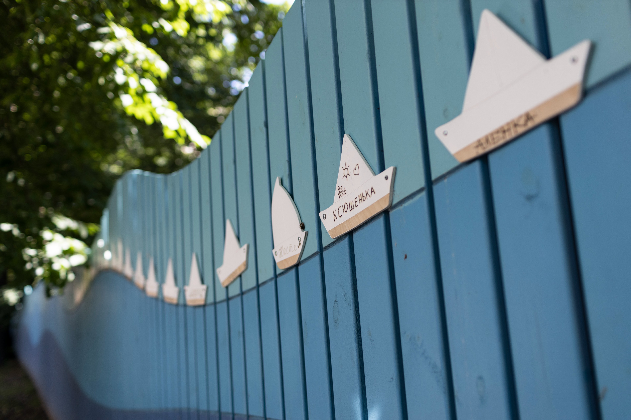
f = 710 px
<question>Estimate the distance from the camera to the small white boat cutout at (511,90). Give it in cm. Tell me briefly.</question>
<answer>71.7 centimeters, roughly.</answer>
